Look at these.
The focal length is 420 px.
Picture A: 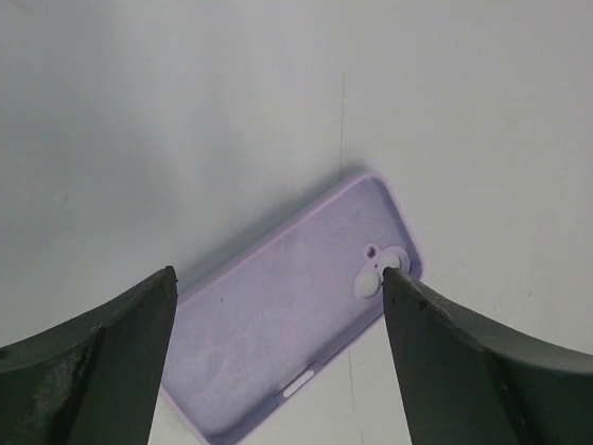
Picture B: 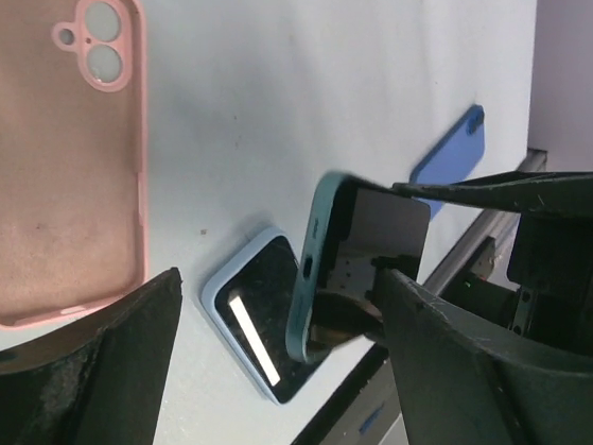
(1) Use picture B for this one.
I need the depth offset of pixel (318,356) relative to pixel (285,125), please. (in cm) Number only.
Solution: -12.4
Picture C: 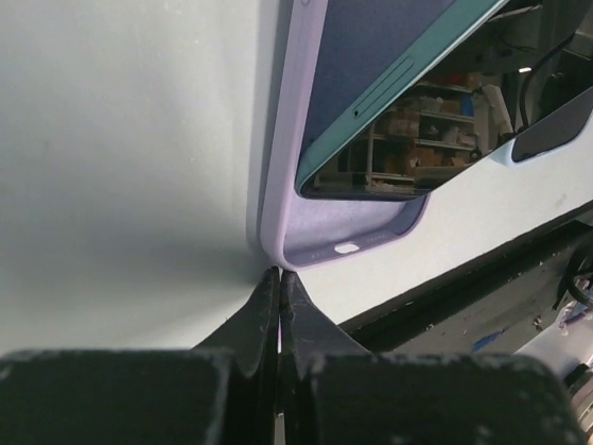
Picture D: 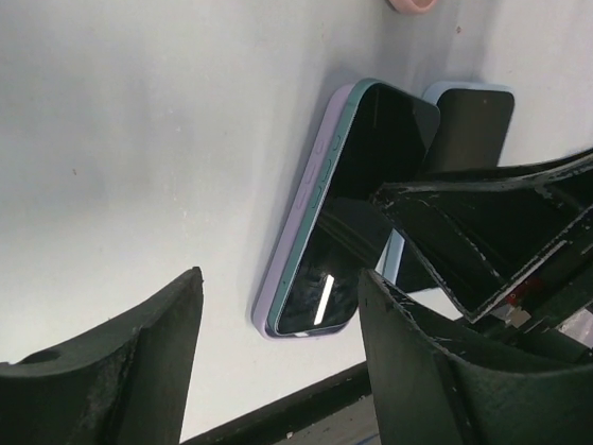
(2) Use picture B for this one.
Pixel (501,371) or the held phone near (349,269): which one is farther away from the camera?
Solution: held phone near (349,269)
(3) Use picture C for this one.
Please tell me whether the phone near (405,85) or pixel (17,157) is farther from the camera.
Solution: phone near (405,85)
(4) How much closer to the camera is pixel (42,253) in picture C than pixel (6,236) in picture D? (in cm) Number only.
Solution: 5.1
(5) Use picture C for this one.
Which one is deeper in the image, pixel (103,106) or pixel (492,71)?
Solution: pixel (492,71)
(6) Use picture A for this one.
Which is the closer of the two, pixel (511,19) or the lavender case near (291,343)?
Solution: lavender case near (291,343)
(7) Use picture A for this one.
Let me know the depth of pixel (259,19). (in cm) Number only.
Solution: 18.7
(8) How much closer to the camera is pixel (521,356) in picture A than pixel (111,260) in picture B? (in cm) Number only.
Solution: 13.8
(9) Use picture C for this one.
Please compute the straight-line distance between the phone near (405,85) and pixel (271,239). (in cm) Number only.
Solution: 6.2
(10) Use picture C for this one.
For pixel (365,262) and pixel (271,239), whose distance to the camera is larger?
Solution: pixel (365,262)
